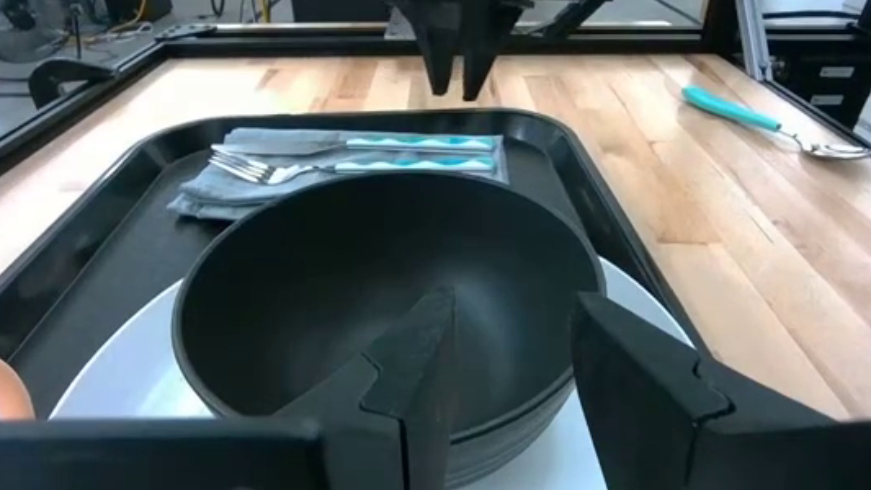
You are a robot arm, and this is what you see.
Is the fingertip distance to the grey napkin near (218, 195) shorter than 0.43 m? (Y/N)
Y.
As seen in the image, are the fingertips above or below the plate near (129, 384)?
Above.
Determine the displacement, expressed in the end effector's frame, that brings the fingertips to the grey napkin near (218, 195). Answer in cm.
Left 18.3 cm, then down 5.5 cm, then forward 25.0 cm.
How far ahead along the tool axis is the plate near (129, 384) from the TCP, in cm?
8.6 cm.
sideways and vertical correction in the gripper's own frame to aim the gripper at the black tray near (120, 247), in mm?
Left 242 mm, then down 83 mm.
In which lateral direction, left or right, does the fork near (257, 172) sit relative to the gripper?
Left.
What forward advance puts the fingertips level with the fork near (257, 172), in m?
0.274 m.
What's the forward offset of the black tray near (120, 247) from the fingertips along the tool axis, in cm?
22.5 cm.
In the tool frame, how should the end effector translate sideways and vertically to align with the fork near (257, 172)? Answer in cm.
Left 16.3 cm, then down 4.5 cm.
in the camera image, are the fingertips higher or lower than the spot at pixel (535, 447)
Higher.
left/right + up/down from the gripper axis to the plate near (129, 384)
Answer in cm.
Left 15.2 cm, then down 8.6 cm.
